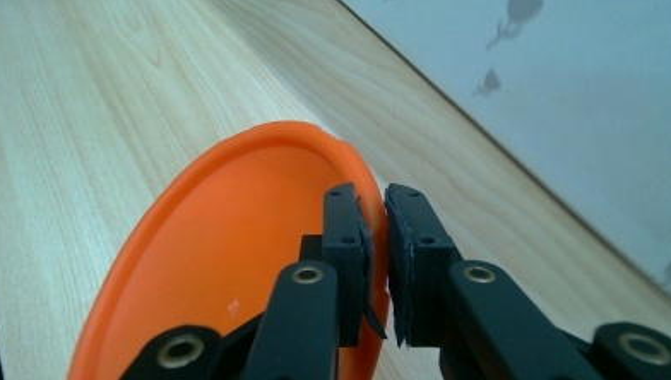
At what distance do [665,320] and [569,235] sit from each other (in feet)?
0.176

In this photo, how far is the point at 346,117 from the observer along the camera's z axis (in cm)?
24.1

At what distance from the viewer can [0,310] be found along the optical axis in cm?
17.7

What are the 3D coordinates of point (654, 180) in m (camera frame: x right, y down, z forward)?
(0.135, -0.004, 0.153)

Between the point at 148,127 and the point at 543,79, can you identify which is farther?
the point at 148,127

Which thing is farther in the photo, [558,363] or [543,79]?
[543,79]

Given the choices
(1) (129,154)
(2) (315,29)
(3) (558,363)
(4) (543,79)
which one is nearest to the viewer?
(3) (558,363)

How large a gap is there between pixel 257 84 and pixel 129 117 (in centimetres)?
8.5

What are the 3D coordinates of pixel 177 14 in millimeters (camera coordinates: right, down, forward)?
(-128, -142, 301)

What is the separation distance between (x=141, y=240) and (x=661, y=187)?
9.14 inches

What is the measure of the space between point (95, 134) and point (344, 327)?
22.7cm

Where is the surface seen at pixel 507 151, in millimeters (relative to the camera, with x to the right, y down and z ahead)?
(101, -23, 217)

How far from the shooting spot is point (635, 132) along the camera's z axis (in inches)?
5.95

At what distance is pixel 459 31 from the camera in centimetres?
21.0

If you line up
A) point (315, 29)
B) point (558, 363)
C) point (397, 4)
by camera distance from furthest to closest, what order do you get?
1. point (315, 29)
2. point (397, 4)
3. point (558, 363)

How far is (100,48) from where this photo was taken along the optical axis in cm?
27.8

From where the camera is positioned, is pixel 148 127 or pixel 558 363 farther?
pixel 148 127

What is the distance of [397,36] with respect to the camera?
10.27 inches

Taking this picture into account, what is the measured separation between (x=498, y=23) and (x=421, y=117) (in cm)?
7.2

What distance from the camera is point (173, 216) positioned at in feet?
0.602

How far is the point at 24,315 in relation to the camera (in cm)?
17.5

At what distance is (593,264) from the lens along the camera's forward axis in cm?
18.6

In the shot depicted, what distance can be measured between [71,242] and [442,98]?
234 mm
